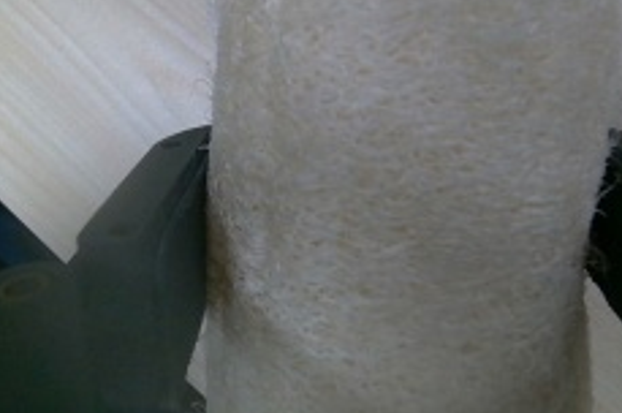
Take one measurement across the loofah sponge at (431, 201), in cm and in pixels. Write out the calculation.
True size ≈ 5.0 cm
Endpoints: (209, 198), (592, 204)
Size in the image = √((592 − 209)² + (204 − 198)²) = 383 px
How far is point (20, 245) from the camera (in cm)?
27.3
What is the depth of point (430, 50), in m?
0.067
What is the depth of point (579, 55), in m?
0.069
